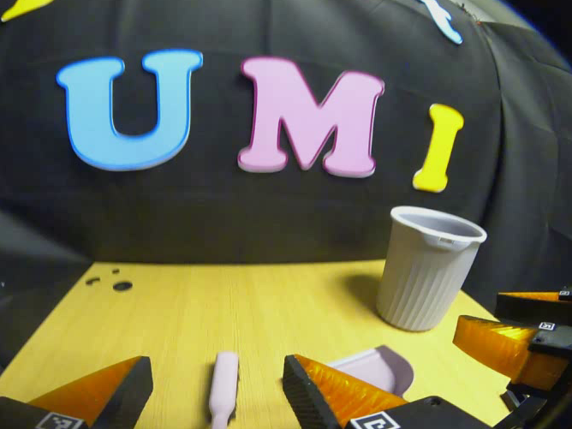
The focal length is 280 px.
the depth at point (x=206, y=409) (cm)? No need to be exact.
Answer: It's 29 centimeters away.
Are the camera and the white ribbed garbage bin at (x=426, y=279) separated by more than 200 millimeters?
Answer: Yes.
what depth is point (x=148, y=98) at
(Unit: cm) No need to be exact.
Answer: Looks like 50 centimeters.
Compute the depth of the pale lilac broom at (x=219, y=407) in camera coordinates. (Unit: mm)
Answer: About 242 millimeters.
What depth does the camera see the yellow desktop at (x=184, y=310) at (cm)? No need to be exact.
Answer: The camera is 53 centimeters from the yellow desktop at (x=184, y=310).
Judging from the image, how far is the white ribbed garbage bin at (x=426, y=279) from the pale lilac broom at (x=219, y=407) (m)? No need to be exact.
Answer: It comes to 0.43 meters.
